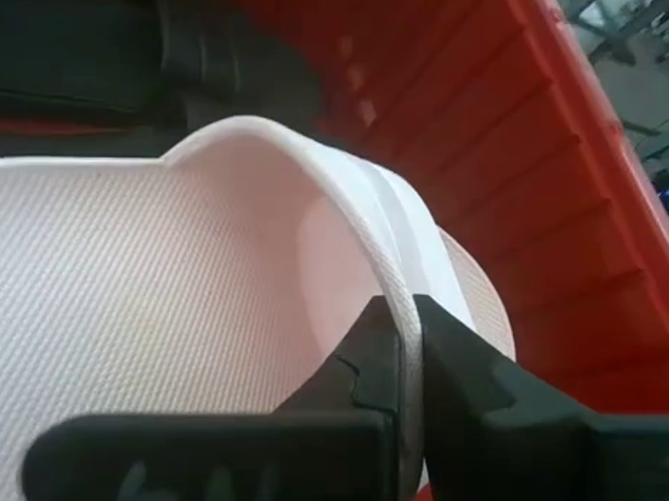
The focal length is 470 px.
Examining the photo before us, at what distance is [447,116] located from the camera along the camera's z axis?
282 millimetres

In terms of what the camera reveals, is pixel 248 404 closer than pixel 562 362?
Yes

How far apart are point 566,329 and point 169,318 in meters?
0.184

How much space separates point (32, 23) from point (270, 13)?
0.545 feet

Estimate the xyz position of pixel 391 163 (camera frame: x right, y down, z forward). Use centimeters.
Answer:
(4.1, -6.2, 33.2)

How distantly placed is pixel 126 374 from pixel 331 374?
3.37 inches

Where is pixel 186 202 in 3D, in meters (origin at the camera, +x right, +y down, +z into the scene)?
(-0.046, -0.015, 0.146)

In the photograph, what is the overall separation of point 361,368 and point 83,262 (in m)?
0.101

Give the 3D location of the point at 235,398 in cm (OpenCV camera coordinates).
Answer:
(-2.9, 4.3, 13.6)

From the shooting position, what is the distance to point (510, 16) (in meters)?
0.240

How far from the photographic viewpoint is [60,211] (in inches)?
5.36

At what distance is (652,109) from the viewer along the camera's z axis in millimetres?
3598

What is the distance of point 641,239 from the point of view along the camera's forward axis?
0.191 metres

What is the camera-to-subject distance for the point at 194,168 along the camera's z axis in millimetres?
145

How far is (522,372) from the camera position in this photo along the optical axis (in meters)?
0.067

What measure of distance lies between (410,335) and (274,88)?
0.299m

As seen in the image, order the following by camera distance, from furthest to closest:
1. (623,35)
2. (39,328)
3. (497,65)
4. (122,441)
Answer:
1. (623,35)
2. (497,65)
3. (39,328)
4. (122,441)

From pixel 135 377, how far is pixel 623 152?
0.210 metres

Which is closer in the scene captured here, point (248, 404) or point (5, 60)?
point (248, 404)

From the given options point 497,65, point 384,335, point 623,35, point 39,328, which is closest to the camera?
point 384,335

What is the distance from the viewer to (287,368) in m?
0.144

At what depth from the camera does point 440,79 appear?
0.286 m

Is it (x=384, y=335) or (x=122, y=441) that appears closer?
(x=122, y=441)
